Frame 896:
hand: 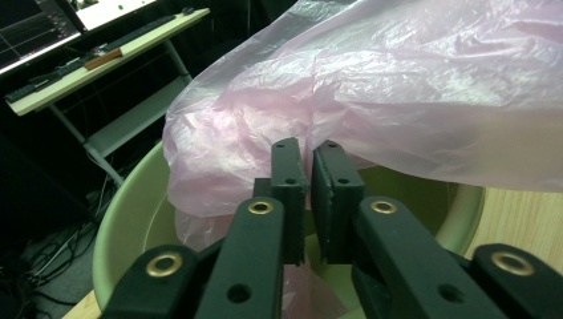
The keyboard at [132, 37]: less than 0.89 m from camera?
No
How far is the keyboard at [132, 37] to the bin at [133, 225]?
1.61 m
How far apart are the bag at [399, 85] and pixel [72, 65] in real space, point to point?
1.69 m
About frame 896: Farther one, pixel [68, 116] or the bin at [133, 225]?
Pixel [68, 116]
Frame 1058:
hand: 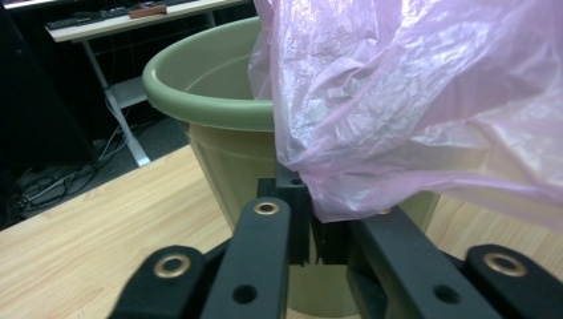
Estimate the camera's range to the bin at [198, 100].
0.12 m
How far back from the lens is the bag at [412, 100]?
0.07 m
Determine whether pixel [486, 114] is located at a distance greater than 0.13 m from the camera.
No
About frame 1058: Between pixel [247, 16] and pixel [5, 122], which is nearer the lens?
Pixel [5, 122]
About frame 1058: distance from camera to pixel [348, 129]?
0.08 m
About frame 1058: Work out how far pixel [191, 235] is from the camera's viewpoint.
0.32 m
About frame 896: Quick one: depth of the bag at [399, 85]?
0.11 m
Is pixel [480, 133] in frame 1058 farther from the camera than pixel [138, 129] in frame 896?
No
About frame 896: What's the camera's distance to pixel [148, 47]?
1.38 m
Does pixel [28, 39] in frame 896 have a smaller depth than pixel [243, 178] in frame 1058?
No
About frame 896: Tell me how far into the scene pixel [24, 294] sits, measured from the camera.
1.26 m
